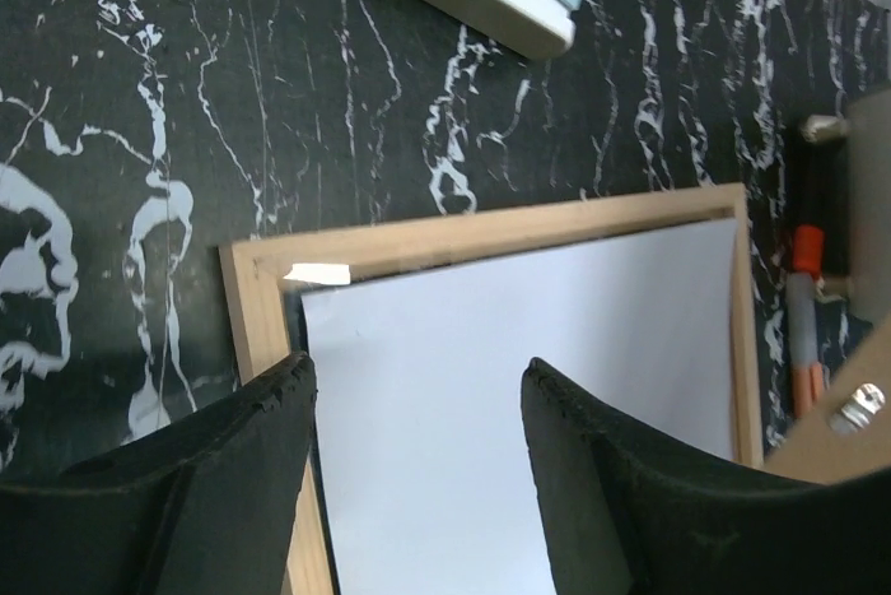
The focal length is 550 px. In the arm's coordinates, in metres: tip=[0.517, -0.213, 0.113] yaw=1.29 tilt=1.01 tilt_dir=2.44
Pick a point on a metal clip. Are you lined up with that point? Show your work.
Metal clip: at (849, 419)
Spot straight below the gripper: (299, 345)
Error right in the image ≈ 0.171 m
Error up in the image ≈ -0.026 m
Image right, in the arm's axes = (cos(yaw), sin(yaw)) = (cos(1.29), sin(1.29)) = (0.277, 0.961)
Image up, in the arm's axes = (-sin(yaw), cos(yaw)) = (-0.961, 0.277)
Move = error right × image right + error up × image up = 0.171 × (0.277, 0.961) + (-0.026) × (-0.961, 0.277) = (0.072, 0.157) m
New position = tip + move = (0.517, -0.213) + (0.072, 0.157) = (0.589, -0.056) m
Distance to move = √(0.072² + 0.157²) = 0.173 m
Lined up (within 0.02 m)? 0.173 ≥ 0.02, so no
